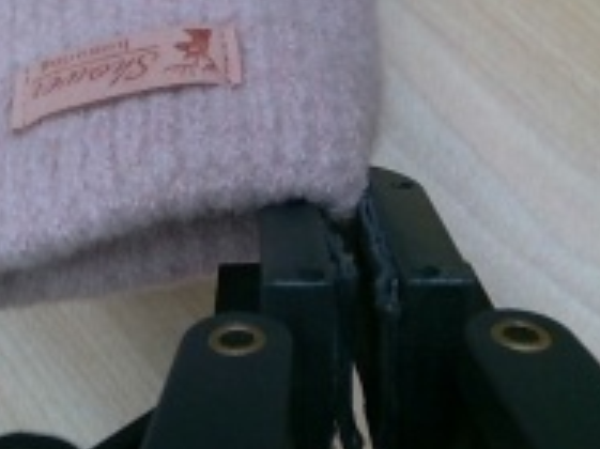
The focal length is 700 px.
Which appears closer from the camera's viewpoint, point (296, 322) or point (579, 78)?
point (296, 322)

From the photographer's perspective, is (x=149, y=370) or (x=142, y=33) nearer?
(x=142, y=33)

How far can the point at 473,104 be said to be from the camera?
0.162m

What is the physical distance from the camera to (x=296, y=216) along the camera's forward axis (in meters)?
0.088

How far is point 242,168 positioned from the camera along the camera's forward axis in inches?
3.31

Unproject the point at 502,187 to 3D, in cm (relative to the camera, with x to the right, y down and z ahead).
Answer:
(4.5, -0.9, 15.8)

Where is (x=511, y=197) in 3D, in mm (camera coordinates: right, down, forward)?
(47, -6, 158)

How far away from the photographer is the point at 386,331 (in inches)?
3.06

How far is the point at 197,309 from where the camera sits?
5.78 inches

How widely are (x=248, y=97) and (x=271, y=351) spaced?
0.107ft

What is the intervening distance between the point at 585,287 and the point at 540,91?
0.152 ft

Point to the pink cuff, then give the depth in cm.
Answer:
(107, 81), 8.1 cm

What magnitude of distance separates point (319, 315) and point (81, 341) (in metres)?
0.083

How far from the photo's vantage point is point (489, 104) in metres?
0.163

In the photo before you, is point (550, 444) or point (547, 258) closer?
point (550, 444)

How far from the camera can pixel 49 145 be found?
7.9cm

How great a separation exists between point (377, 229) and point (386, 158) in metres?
0.071

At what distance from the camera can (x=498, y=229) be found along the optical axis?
15.6cm
